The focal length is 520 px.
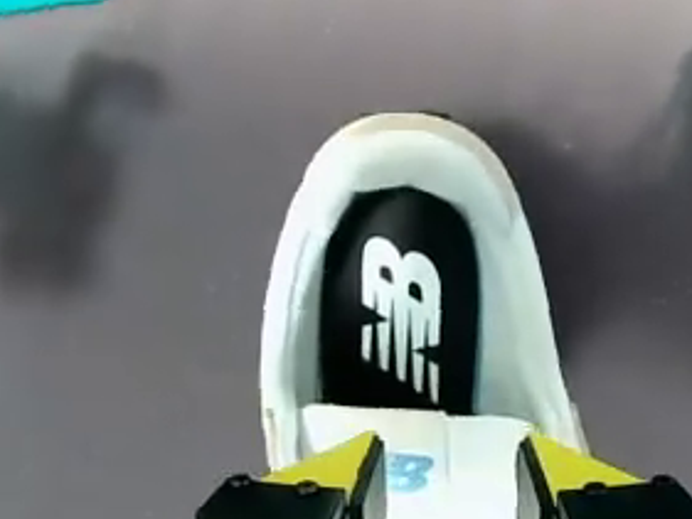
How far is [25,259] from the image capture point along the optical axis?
24.6 centimetres

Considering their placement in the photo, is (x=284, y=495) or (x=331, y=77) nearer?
(x=284, y=495)

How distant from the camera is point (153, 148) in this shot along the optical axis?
245mm

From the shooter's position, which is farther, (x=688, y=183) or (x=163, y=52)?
(x=163, y=52)

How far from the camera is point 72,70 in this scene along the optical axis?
0.254 m

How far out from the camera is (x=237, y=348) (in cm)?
23.3

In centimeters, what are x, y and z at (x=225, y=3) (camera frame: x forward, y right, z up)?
(25.0, -7.0, 13.4)

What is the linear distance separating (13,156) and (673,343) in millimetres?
372

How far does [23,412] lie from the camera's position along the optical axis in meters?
0.239

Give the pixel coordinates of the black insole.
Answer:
[400,296]

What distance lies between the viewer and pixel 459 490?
0.122m

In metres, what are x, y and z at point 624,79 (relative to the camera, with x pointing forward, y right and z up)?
(0.231, 0.142, 0.095)

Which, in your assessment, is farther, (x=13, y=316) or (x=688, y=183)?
(x=13, y=316)

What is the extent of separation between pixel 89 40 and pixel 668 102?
32.5cm

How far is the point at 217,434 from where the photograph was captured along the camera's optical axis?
0.756 ft

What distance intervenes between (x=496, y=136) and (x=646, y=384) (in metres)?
0.143

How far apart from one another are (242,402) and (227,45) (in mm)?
174

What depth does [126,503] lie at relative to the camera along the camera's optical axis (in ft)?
0.755
